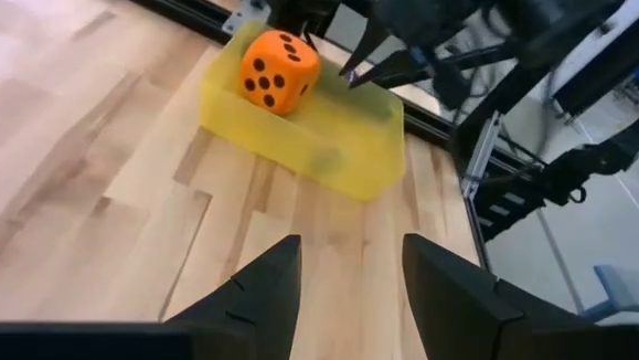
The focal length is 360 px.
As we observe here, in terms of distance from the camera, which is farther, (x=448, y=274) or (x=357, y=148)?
(x=357, y=148)

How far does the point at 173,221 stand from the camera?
331mm

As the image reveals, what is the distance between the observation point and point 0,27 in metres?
0.384

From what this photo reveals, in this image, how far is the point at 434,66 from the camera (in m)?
0.347

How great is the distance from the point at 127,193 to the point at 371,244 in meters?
0.263

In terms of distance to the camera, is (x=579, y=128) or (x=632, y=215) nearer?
(x=632, y=215)

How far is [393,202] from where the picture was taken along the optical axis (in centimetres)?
49.0

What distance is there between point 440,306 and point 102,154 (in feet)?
1.171

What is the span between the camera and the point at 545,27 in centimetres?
29.2

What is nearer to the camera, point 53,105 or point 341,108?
point 53,105

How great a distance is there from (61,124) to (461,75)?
0.390 m

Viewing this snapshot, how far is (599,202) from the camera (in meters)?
2.956

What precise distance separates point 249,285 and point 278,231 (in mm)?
308

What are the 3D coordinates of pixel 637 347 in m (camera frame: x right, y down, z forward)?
(0.033, 0.017, 0.036)

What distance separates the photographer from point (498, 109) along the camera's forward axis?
1.932 ft

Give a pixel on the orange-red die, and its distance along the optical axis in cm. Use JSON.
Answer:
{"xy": [279, 72], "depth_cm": 44.2}

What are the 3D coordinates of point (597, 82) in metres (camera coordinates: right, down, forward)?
(2.938, -1.032, 3.717)

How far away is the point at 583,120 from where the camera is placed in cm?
373.9
